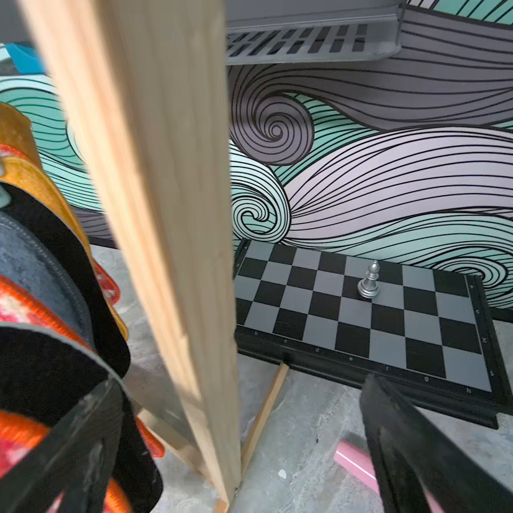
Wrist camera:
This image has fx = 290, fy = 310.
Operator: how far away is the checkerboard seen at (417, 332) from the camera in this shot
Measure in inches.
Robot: 14.2 inches.
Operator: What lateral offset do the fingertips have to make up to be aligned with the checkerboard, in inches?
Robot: Right by 8.9 inches.
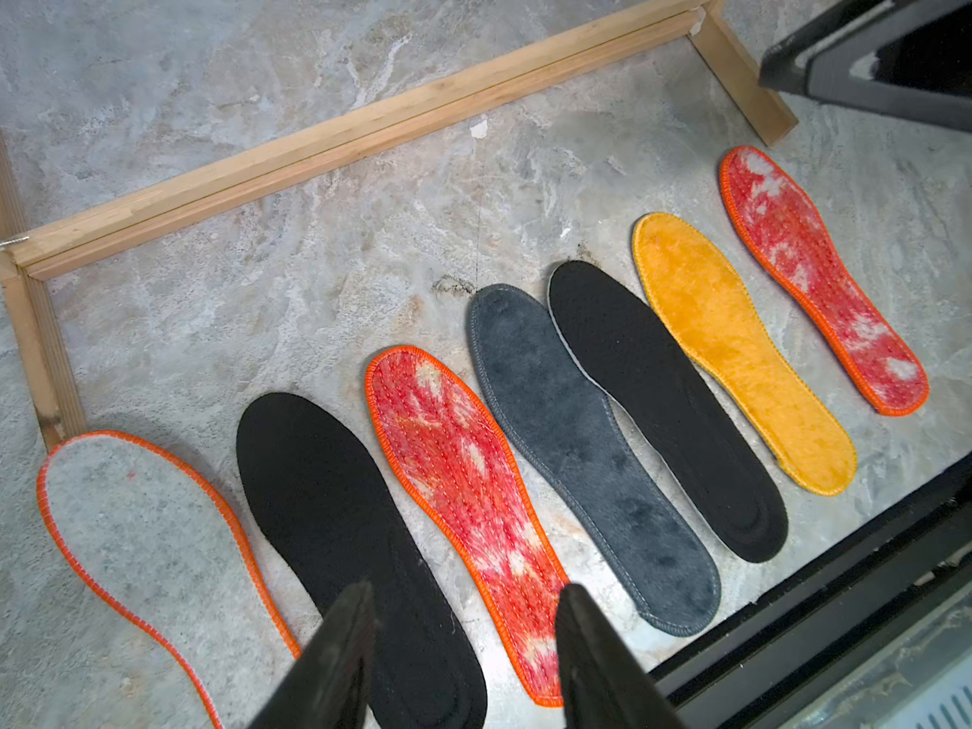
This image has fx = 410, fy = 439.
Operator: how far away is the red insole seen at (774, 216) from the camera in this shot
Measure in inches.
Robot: 13.6 inches.
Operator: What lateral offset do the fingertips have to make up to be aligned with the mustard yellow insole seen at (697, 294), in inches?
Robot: Right by 7.4 inches.
